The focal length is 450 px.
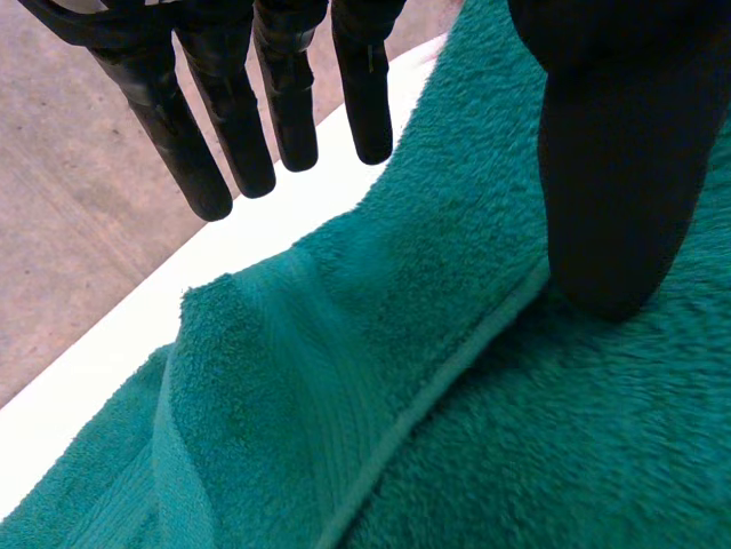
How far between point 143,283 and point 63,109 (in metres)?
0.211

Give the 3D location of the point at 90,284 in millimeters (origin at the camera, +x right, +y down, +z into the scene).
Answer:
(-319, 7, 514)

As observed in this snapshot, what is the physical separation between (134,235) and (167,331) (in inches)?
9.51

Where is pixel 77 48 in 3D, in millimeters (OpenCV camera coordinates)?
(-329, -261, 505)

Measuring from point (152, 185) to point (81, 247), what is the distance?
0.113 m

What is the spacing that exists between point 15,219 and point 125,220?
4.19 inches

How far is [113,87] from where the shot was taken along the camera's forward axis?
20.93 inches

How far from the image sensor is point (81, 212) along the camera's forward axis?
0.508 meters

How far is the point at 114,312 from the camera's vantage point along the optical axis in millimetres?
510

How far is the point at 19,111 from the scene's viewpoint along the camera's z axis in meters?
0.468

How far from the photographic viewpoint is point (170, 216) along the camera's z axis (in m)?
0.580

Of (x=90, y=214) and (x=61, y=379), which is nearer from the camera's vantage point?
(x=61, y=379)

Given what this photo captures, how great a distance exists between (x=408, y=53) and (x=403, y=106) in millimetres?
391

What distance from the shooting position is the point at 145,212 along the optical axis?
1.829 ft

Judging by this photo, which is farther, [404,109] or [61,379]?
[404,109]

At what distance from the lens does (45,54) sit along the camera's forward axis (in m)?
0.485

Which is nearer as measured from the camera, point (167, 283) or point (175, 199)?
point (167, 283)

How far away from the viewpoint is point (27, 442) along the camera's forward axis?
343 millimetres

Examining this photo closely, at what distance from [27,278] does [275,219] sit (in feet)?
0.913

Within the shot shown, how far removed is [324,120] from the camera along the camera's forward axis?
744 millimetres

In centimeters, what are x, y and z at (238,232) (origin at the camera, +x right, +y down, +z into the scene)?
(-13.8, -4.9, 48.3)
